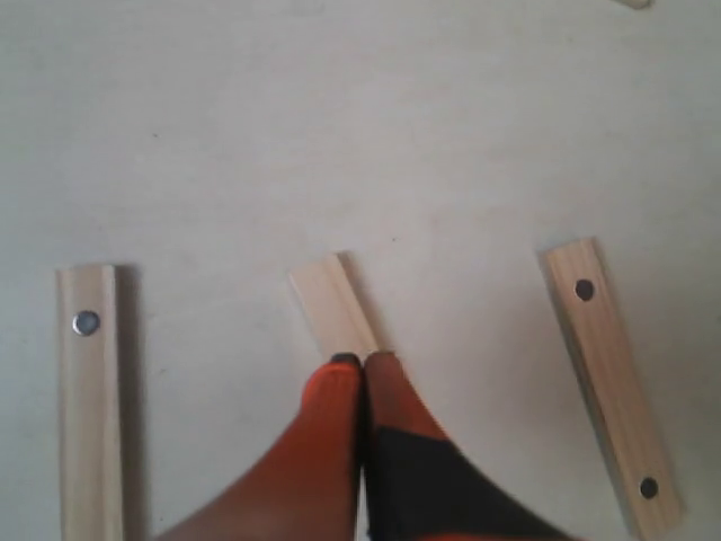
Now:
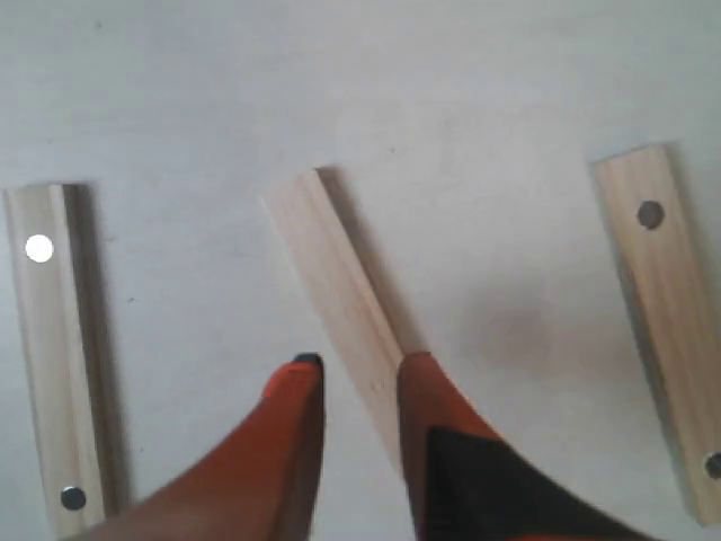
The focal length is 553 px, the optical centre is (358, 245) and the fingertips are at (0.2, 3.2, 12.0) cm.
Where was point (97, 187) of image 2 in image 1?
[141, 269]
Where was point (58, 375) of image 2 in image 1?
[92, 446]
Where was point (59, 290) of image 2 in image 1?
[101, 362]
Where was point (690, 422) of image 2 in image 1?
[625, 453]
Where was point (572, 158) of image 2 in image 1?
[525, 247]
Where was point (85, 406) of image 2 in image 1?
[115, 476]
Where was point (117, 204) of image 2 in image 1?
[158, 283]
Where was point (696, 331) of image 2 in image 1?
[624, 379]
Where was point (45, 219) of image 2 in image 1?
[95, 296]
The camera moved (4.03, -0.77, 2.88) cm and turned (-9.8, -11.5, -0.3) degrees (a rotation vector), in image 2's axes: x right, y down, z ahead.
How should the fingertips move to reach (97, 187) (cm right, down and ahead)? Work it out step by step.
In image 1: (141, 269)
Lens distortion: small
With the camera's turn undone = (141, 269) rotated by (9.8, 11.5, 0.3) degrees = (261, 174)
Shift in x = 261 - 97 = 164 px
Pixels from centre = 261 - 358 = -97 px
Depth = (focal length * move right - pixels from centre * move ahead) / shift = (553 * 4.03 - (-97) * 2.88) / 164 = (2228.59 - (-279.36)) / 164 = 2507.95 / 164 = 15.3 cm
Right of the camera = (x - centre x) * depth / focal length = (97 - 358) * 15.3 / 553 = -7.2 cm
Down from the camera = (y - centre y) * depth / focal length = (187 - 245) * 15.3 / 553 = -1.6 cm
Offset = (right, down, depth) - fingertips = (-7.2, -1.6, 15.3) - (0.2, 3.2, 12.0) = (-7.4, -4.8, 3.3) cm
Between the fingers? no
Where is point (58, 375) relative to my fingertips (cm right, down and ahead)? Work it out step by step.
In image 1: (92, 446)
Lens distortion: small
With the camera's turn undone = (92, 446) rotated by (9.8, 11.5, 0.3) degrees = (226, 333)
Shift in x = 226 - 58 = 168 px
Pixels from centre = 226 - 358 = -132 px
Depth = (focal length * move right - pixels from centre * move ahead) / shift = (553 * 4.03 - (-132) * 2.88) / 168 = (2228.59 - (-380.16)) / 168 = 2608.75 / 168 = 15.5 cm
Right of the camera = (x - centre x) * depth / focal length = (58 - 358) * 15.5 / 553 = -8.4 cm
Down from the camera = (y - centre y) * depth / focal length = (375 - 245) * 15.5 / 553 = 3.6 cm
Offset = (right, down, depth) - fingertips = (-8.4, 3.6, 15.5) - (0.2, 3.2, 12.0) = (-8.6, 0.4, 3.5) cm
Between the fingers? no
